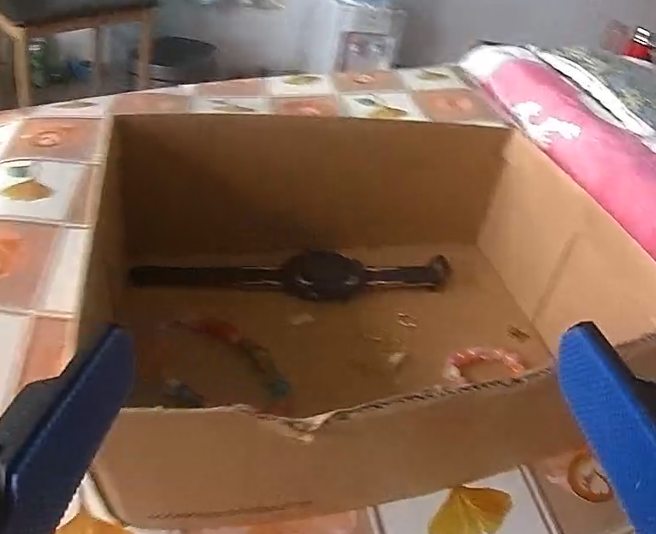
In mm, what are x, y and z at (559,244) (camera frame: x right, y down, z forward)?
(161, -12, 341)

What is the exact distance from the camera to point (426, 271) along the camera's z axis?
39.6 centimetres

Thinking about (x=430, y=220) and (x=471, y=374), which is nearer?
(x=471, y=374)

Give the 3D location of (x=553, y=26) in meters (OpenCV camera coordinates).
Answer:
(1.090, -1.116, 2.154)

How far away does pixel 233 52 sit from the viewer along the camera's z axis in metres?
1.87

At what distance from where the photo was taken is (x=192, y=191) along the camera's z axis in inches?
13.79

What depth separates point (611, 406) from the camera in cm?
8.8

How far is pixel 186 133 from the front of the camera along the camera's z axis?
0.32m

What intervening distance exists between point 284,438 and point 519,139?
0.30 meters

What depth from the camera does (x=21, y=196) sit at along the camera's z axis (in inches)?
15.62

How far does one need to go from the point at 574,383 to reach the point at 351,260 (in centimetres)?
28.6

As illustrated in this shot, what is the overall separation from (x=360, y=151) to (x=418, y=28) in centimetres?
191.2

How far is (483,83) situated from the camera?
30.43 inches

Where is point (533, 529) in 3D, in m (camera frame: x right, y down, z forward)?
(0.110, 0.149, 0.250)

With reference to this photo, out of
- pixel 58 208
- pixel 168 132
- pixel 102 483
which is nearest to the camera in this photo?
pixel 102 483

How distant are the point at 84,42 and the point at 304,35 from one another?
85.5 centimetres

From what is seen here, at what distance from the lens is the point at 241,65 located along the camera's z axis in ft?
6.28

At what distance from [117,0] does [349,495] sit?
1.28 m

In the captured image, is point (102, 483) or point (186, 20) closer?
point (102, 483)

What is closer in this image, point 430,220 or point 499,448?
point 499,448

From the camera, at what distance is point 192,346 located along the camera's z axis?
1.039 ft

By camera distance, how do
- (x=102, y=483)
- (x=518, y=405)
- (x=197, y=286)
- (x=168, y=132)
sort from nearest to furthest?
(x=102, y=483) < (x=518, y=405) < (x=168, y=132) < (x=197, y=286)

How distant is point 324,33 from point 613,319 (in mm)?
1774
